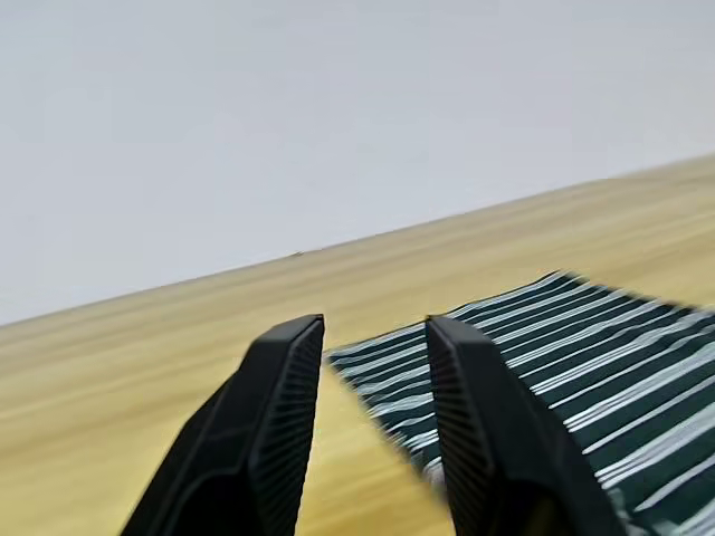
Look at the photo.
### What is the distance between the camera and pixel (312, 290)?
54.4 centimeters.

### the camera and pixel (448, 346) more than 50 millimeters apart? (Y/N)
Y.

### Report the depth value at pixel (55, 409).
35.1 centimeters.

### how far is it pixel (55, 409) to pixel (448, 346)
45.4 centimeters.

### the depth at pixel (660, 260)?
42.9 centimeters.

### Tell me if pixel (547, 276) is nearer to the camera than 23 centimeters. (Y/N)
N.

